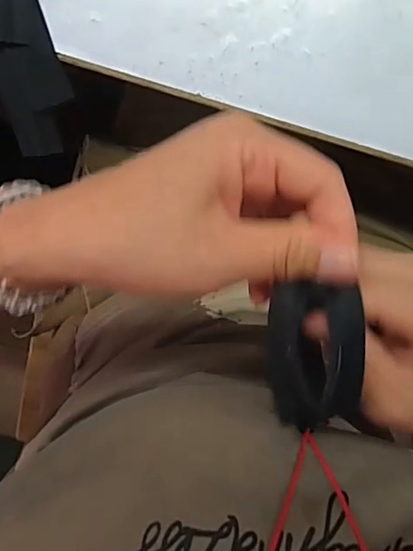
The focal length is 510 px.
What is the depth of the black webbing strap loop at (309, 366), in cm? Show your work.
Opposite edges: (305, 280), (305, 431)
Real span ≈ 6.1 cm
Apparent span = 431 - 280 = 151 px
Depth = focal length × real span / apparent span = 510 × 6.1 / 151 = 20.6 cm
